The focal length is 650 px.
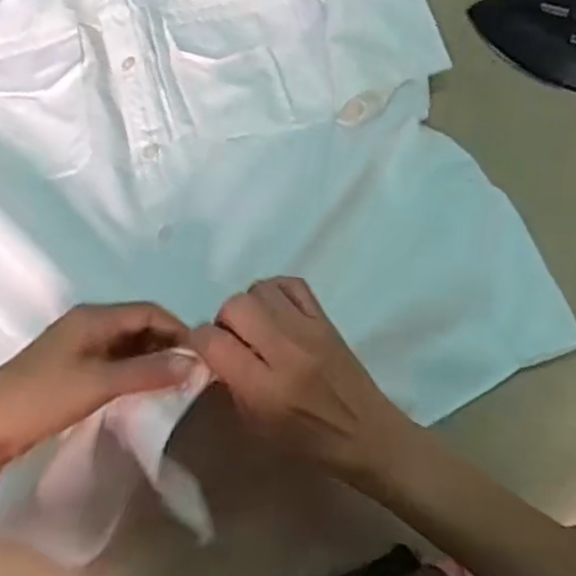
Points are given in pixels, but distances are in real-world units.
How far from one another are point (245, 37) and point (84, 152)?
0.19 meters

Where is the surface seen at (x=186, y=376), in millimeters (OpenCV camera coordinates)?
(-55, 45, 353)

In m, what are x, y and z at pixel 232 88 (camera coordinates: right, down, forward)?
(-0.049, -0.177, 0.557)

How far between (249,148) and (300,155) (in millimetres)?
43

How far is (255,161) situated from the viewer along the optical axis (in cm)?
52.0

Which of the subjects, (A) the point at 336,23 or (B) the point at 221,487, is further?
(A) the point at 336,23

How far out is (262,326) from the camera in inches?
12.98

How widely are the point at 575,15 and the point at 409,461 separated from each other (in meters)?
0.51

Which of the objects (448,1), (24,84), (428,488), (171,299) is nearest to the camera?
(428,488)

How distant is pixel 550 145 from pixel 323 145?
0.613ft

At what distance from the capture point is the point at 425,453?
13.95 inches

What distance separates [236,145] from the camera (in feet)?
1.74

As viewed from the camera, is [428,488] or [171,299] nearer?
[428,488]

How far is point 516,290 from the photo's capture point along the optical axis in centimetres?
54.6

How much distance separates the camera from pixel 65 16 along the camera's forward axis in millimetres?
550

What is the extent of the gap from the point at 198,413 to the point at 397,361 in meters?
0.16

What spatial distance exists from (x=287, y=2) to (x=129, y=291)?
0.33 meters

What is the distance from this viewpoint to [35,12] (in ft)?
1.81

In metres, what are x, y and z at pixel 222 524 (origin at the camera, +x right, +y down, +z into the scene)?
(-0.049, 0.165, 0.491)

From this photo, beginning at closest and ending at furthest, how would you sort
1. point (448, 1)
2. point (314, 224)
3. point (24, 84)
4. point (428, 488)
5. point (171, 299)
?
point (428, 488) < point (171, 299) < point (314, 224) < point (24, 84) < point (448, 1)

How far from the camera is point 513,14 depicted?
2.145 feet

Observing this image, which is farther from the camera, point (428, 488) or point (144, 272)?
point (144, 272)

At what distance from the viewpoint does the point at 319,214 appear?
1.609 ft
